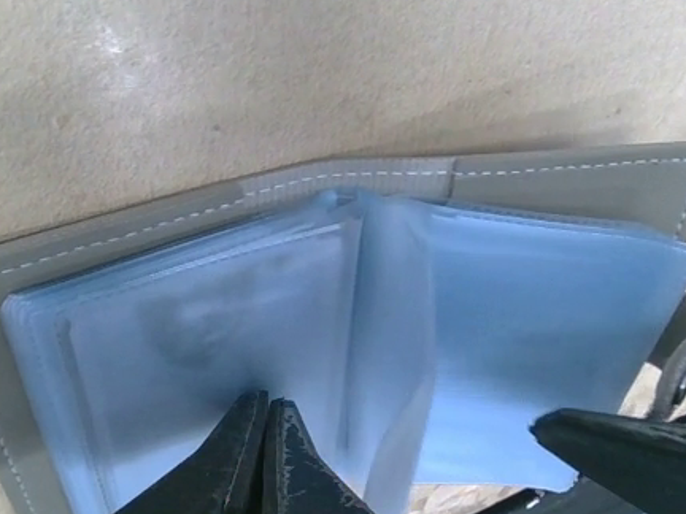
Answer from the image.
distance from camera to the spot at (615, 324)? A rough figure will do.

15 centimetres

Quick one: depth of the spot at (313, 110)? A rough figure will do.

13 centimetres

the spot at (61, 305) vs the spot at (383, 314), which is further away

the spot at (383, 314)

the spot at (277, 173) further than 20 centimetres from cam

no

